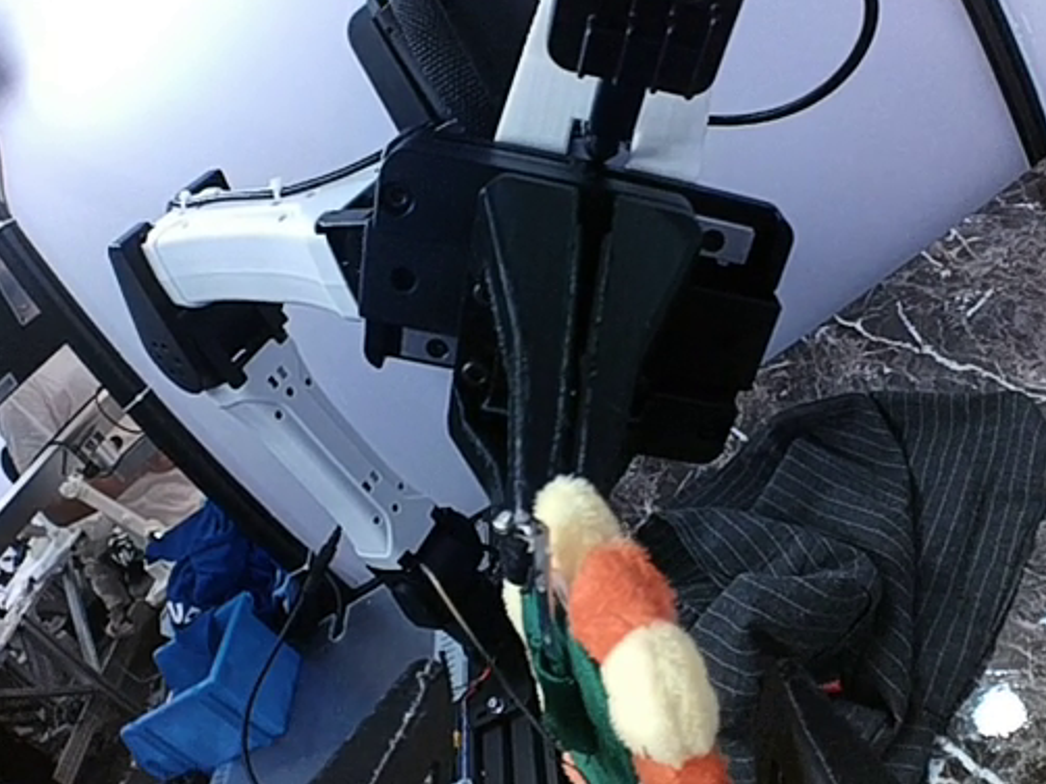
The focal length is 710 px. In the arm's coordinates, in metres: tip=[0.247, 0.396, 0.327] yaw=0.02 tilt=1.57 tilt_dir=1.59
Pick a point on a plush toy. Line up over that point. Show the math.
Plush toy: at (645, 695)
Going straight down, the gripper lands at: (608, 693)
Gap right in the picture ≈ 0.017 m
Gap up in the picture ≈ -0.018 m
Picture right, in the arm's axes = (cos(yaw), sin(yaw)) = (cos(0.02), sin(0.02)) = (1.000, 0.020)
Picture up, in the arm's axes = (-sin(yaw), cos(yaw)) = (-0.020, 1.000)
Move = gap right × picture right + gap up × picture up = 0.017 × (1.000, 0.020) + (-0.018) × (-0.020, 1.000) = (0.017, -0.018) m
Goal = tip + move = (0.247, 0.396) + (0.017, -0.018) = (0.264, 0.378) m
Length of the move = √(0.017² + (-0.018)²) = 0.025 m
Already lined up (within 0.02 m)? 0.025 ≥ 0.02, so no
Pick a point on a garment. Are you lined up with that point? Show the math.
Garment: at (936, 491)
Going straight down, the gripper lands at: (608, 693)
Gap right in the picture ≈ 0.089 m
Gap up in the picture ≈ 0.284 m
Picture right, in the arm's axes = (cos(yaw), sin(yaw)) = (cos(0.02), sin(0.02)) = (1.000, 0.020)
Picture up, in the arm's axes = (-sin(yaw), cos(yaw)) = (-0.020, 1.000)
Move = gap right × picture right + gap up × picture up = 0.089 × (1.000, 0.020) + 0.284 × (-0.020, 1.000) = (0.083, 0.286) m
Goal = tip + move = (0.247, 0.396) + (0.083, 0.286) = (0.330, 0.682) m
Length of the move = √(0.083² + 0.286²) = 0.298 m
Lined up (within 0.02 m)? 0.298 ≥ 0.02, so no
